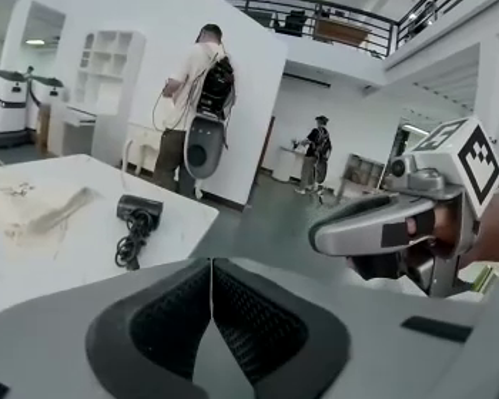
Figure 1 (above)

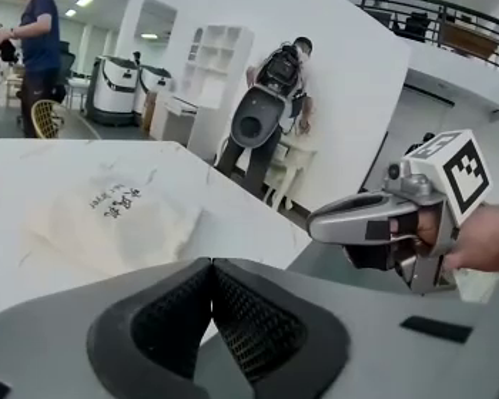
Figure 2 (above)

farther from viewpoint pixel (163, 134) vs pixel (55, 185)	pixel (163, 134)
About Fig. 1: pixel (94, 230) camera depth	1.5 feet
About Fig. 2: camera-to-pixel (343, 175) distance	7.7 feet
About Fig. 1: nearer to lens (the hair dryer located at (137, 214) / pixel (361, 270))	pixel (361, 270)
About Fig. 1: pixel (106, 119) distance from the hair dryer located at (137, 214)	8.1 feet
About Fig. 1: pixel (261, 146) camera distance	8.4 feet
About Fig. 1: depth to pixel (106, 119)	7.1 feet
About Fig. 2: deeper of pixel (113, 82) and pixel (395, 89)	pixel (113, 82)
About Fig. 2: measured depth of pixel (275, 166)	7.6 feet
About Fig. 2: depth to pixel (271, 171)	7.8 feet
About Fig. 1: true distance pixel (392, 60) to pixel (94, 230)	14.2 feet
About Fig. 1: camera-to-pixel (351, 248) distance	0.6 feet
